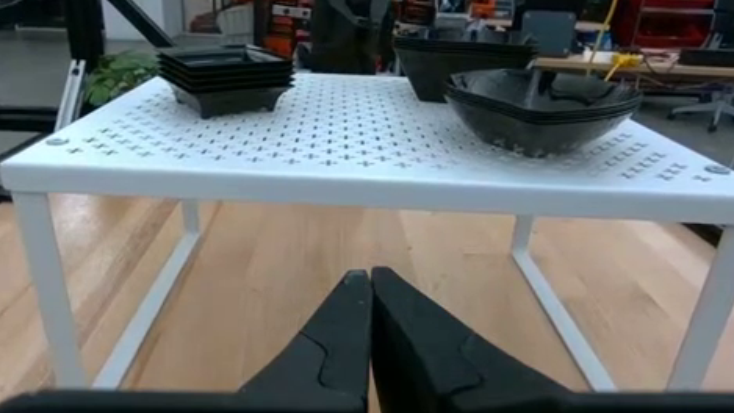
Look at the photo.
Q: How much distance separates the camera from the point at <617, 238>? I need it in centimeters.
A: approximately 52.5 cm
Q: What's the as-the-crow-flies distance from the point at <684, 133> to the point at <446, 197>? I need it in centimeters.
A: approximately 341.7 cm
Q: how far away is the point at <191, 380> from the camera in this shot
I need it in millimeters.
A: approximately 307 mm
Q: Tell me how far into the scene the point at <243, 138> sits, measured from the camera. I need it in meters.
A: approximately 0.259 m
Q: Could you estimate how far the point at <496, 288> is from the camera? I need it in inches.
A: approximately 17.0 in
